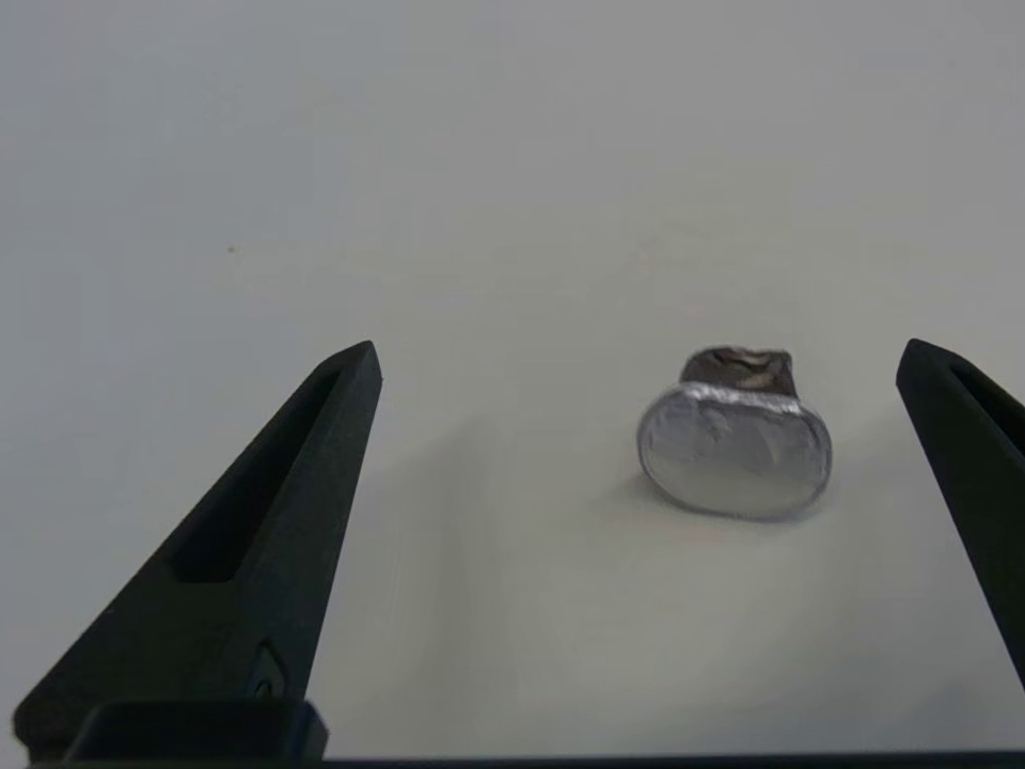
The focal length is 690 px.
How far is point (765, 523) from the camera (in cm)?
14.2
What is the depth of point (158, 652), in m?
0.065
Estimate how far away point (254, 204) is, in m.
0.193
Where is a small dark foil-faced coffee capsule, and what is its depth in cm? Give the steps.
Location: (736, 450)
Edges: (637, 433), (828, 433)
Size in the image = 828 − 637 = 191 px
Physical size ≈ 3.4 cm
Distance from the camera = focal length × physical size / size in the image = 690 × 3.4 / 191 = 12.3 cm
